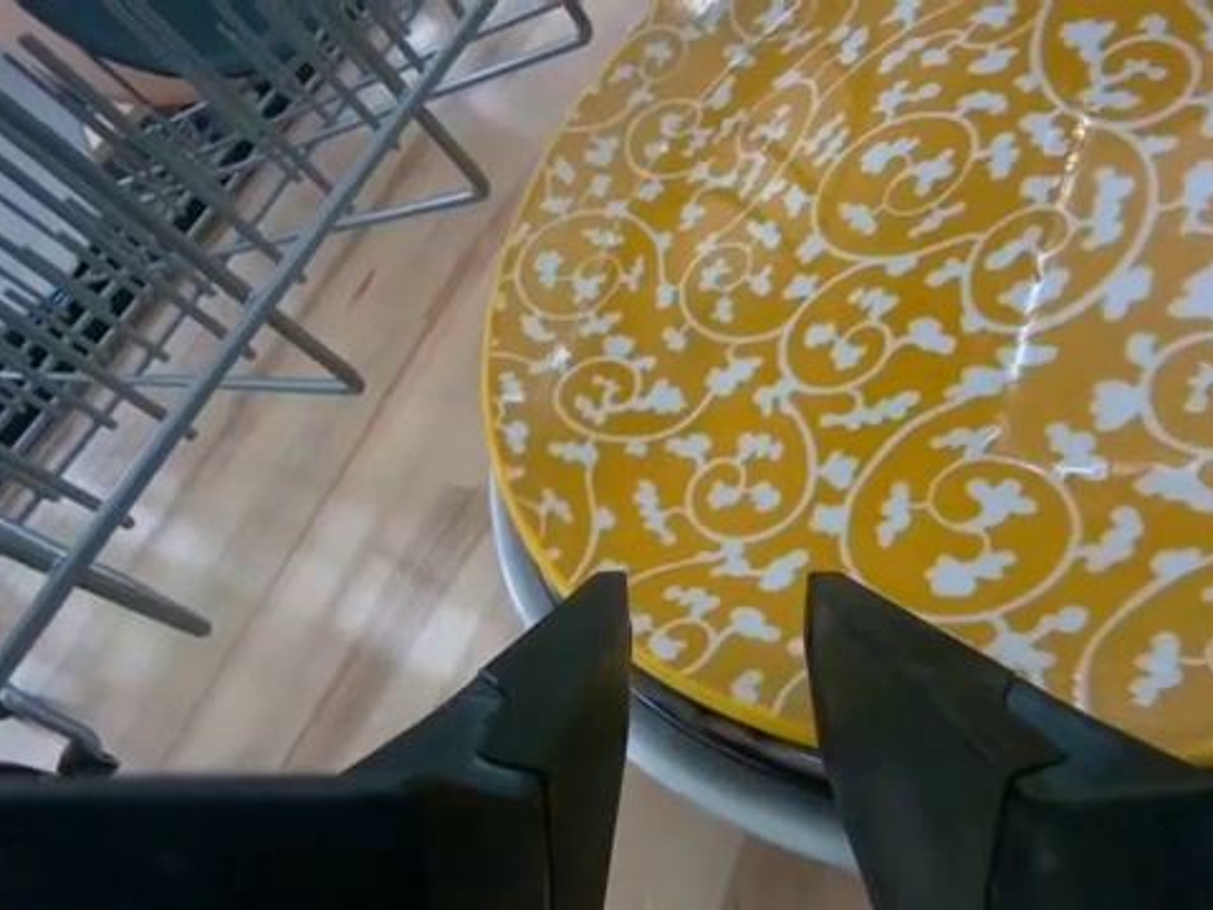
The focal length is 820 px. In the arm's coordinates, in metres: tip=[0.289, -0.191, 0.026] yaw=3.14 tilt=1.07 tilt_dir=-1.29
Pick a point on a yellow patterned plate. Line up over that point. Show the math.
Yellow patterned plate: pixel (969, 327)
Going straight down, the gripper lands at: (753, 637)
Offset right in the picture ≈ 0.041 m
Offset up in the picture ≈ 0.047 m
Picture right, in the arm's axes = (cos(yaw), sin(yaw)) = (cos(3.14), sin(3.14)) = (-1.000, 0.002)
Picture up, in the arm's axes = (-sin(yaw), cos(yaw)) = (-0.002, -1.000)
Move = offset right × picture right + offset up × picture up = 0.041 × (-1.000, 0.002) + 0.047 × (-0.002, -1.000) = (-0.041, -0.047) m
Target = tip + move = (0.289, -0.191) + (-0.041, -0.047) = (0.248, -0.238) m
Distance to move = √((-0.041)² + (-0.047)²) = 0.062 m
Already lined up (within 0.02 m)? 0.062 ≥ 0.02, so no
